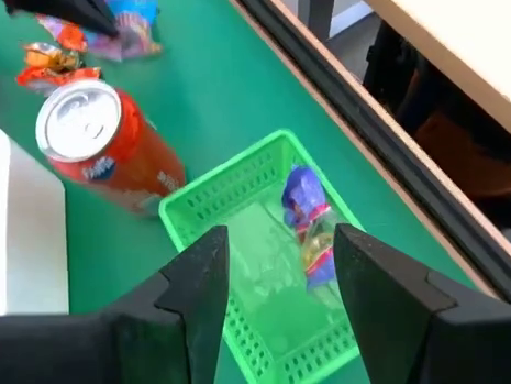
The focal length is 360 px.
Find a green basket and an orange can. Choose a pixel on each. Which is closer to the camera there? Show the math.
Green basket: pixel (288, 336), depth ≈ 26.9 cm
Orange can: pixel (106, 149), depth ≈ 20.7 cm
Comparison: 20.7 < 26.9
Answer: orange can
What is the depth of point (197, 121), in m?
0.344
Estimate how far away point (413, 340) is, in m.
0.065
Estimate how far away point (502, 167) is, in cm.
77.3
